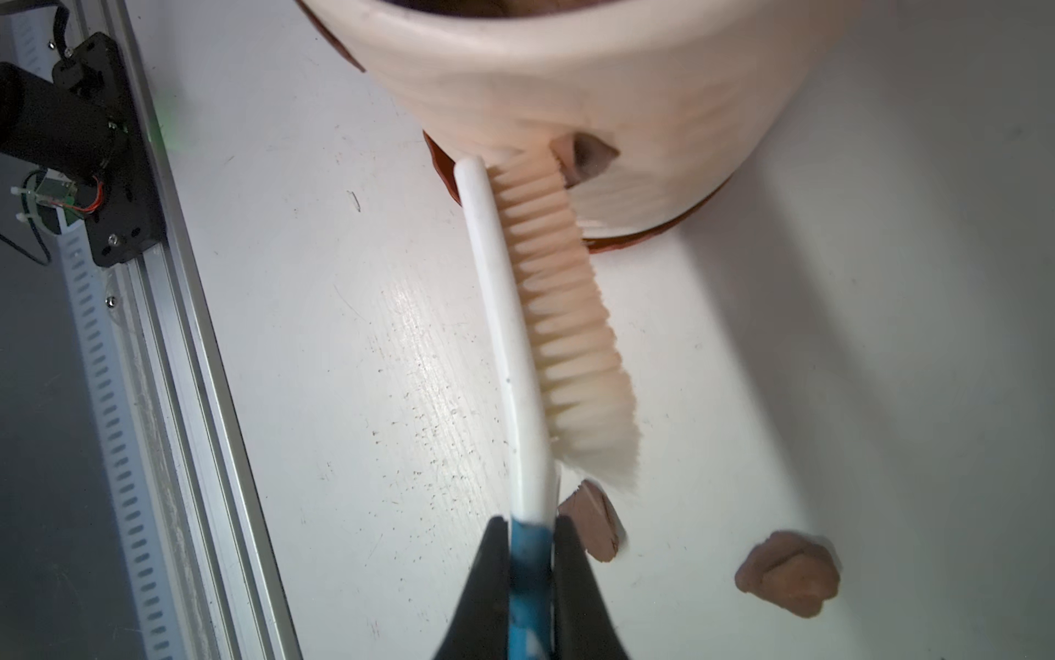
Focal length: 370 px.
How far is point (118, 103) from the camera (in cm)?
33.0
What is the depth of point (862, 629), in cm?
20.3
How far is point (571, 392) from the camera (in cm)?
8.4
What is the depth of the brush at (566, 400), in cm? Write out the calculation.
Real span ≈ 3.0 cm
Edge pixels: (503, 408), (632, 393)
Span in pixels = √((632 - 503)² + (408 - 393)²) = 130 px
Distance = focal length · real span / span in pixels = 370 · 3.0 / 130 = 8.5 cm
